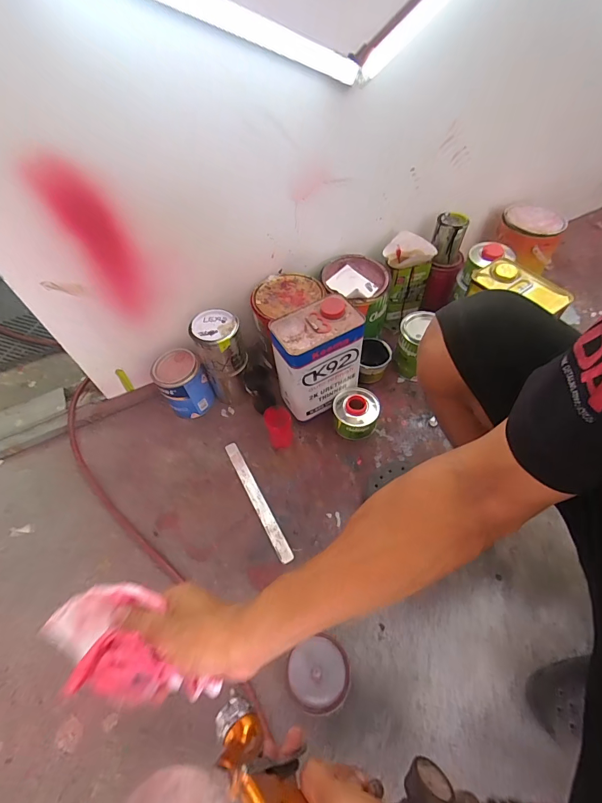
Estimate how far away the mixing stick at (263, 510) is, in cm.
76.7
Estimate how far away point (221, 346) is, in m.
0.746
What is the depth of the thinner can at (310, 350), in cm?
77.9
